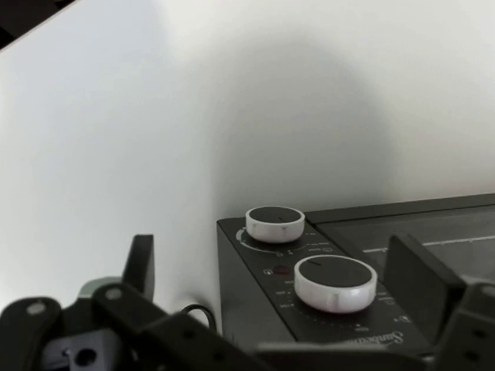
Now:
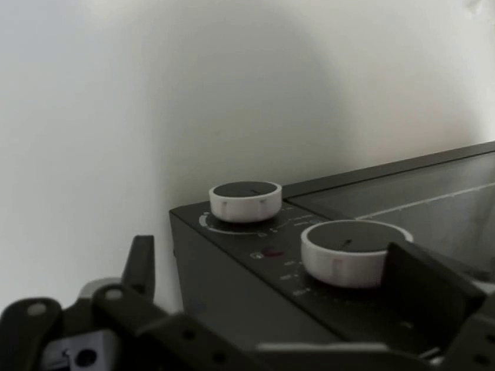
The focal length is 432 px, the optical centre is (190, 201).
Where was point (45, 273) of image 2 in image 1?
[117, 256]
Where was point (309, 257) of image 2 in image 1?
[298, 283]
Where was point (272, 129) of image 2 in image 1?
[317, 160]
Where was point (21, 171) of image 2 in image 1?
[108, 178]
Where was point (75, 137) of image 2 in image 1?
[150, 155]
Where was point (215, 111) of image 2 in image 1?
[267, 142]
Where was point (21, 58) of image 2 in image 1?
[117, 93]
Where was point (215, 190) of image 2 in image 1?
[251, 212]
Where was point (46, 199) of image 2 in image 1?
[124, 201]
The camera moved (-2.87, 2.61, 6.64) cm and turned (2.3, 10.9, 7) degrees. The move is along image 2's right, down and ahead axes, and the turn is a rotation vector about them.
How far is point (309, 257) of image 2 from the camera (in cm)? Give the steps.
In image 1: (298, 283)
Lens distortion: small
With the camera's turn undone = (298, 283) rotated by (-2.3, -10.9, -7) degrees = (224, 290)
Parallax in x = 224 - 309 = -85 px
Pixels from centre = 224 - 190 = 34 px
Depth = (focal length × move right - pixels from centre × move ahead) / parallax = (432 × (-2.87) - 34 × 6.64) / (-85) = (-1239.84 - 225.76) / (-85) = -1465.6 / (-85) = 17.2 cm
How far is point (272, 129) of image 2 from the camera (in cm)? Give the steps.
In image 1: (317, 160)
Lens distortion: small
With the camera's turn undone = (317, 160) rotated by (-2.3, -10.9, -7) degrees = (227, 169)
Parallax in x = 227 - 272 = -45 px
Pixels from centre = 227 - 190 = 37 px
Depth = (focal length × move right - pixels from centre × move ahead) / parallax = (432 × (-2.87) - 37 × 6.64) / (-45) = (-1239.84 - 245.68) / (-45) = -1485.52 / (-45) = 33.0 cm
